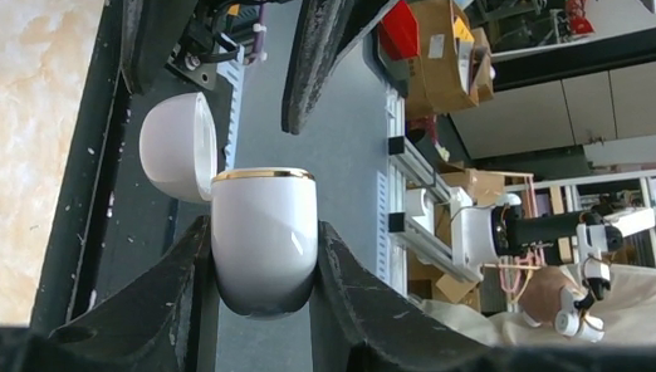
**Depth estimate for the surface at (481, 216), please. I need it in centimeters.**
104.7 cm.

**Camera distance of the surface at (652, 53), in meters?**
4.238 m.

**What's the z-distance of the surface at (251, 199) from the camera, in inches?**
4.2 in.

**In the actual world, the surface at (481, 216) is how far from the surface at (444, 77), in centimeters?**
222.5 cm.

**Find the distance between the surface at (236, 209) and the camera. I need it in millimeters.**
107 mm.

